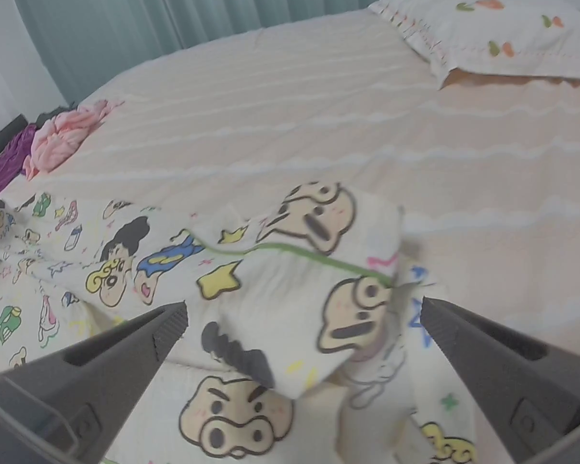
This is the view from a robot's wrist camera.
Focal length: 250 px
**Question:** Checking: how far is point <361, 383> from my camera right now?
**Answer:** 10.7 cm

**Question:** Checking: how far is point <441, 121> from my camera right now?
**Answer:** 21.7 cm

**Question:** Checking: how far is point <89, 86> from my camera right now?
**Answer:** 157.1 cm

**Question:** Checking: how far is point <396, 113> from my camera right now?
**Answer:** 24.3 cm

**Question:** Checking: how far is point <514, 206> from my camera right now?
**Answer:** 14.5 cm

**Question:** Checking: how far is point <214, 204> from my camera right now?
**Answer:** 21.5 cm

